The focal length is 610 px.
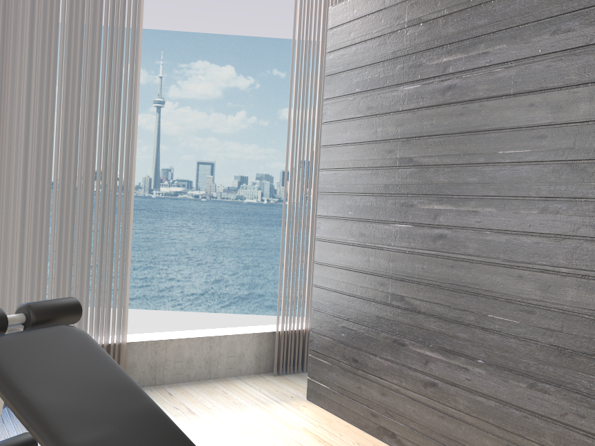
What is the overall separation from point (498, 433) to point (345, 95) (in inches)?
69.5

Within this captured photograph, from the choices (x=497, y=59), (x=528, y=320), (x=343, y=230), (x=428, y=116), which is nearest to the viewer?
(x=528, y=320)

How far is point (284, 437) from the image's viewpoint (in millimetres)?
2806

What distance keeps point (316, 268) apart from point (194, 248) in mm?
29677

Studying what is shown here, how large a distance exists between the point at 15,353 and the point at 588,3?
6.62ft

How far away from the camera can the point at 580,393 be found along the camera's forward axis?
1979mm

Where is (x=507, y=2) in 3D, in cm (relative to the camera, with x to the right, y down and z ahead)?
(79, -83, 228)

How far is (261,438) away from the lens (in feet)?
9.11

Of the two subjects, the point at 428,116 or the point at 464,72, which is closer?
the point at 464,72

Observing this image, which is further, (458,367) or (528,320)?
(458,367)

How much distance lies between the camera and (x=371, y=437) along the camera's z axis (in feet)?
9.38

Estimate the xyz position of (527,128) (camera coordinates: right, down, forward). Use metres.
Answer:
(0.83, -0.34, 2.19)

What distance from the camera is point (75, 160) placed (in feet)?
10.2

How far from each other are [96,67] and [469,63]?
1.86 metres

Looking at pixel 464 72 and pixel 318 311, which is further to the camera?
pixel 318 311

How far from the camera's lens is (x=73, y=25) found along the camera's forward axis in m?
3.06

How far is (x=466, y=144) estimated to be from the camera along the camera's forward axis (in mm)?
2427

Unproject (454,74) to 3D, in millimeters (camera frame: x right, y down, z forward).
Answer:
(645, -614, 2504)

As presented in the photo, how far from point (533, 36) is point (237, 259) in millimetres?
30744

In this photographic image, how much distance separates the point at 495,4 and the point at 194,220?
101ft

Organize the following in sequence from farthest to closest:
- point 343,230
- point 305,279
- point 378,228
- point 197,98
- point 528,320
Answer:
point 197,98
point 305,279
point 343,230
point 378,228
point 528,320

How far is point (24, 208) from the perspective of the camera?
303 cm

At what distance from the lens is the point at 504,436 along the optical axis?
7.31 feet
